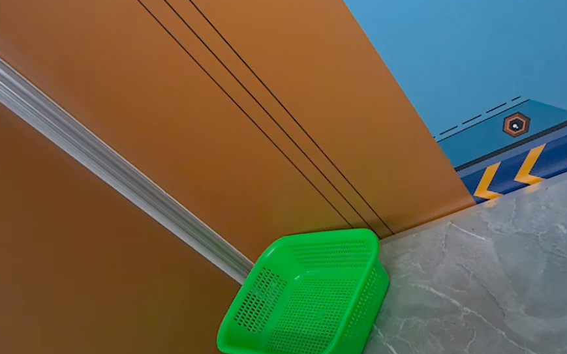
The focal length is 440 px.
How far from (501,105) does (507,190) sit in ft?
0.582

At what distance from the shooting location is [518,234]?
65.9 cm

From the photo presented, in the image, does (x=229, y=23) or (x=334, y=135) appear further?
(x=334, y=135)

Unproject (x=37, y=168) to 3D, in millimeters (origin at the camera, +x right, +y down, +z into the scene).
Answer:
(-437, -6, 966)

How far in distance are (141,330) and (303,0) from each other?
0.682 meters

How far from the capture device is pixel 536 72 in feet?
2.010

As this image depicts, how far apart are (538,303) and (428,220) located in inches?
13.43

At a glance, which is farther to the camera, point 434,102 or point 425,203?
point 425,203

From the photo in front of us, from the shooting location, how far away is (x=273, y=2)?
70.0 centimetres

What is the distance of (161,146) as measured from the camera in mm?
983

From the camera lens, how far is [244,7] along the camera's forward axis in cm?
72.1

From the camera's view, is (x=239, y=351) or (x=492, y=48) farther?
(x=239, y=351)

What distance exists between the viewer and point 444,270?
2.394 feet

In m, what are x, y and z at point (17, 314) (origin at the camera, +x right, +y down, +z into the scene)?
(-0.429, 0.224, 0.854)

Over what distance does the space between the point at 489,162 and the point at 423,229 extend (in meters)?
0.188

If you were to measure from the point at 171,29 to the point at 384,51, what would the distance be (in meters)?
0.342

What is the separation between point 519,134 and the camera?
26.95 inches

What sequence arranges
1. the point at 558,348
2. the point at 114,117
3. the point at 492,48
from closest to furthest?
the point at 558,348
the point at 492,48
the point at 114,117

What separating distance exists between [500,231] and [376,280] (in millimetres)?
235

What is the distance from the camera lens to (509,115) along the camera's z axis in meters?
0.671

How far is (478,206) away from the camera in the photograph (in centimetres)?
77.2

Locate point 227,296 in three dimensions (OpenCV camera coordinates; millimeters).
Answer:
(-128, 279, 1130)

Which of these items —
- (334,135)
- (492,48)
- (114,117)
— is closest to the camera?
(492,48)
